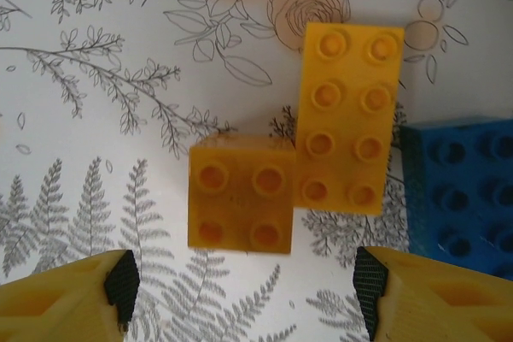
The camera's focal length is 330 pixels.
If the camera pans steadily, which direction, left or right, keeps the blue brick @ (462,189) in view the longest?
Right
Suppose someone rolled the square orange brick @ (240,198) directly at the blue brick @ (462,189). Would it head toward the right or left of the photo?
Right
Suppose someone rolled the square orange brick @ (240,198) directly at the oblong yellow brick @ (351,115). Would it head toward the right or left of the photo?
Right
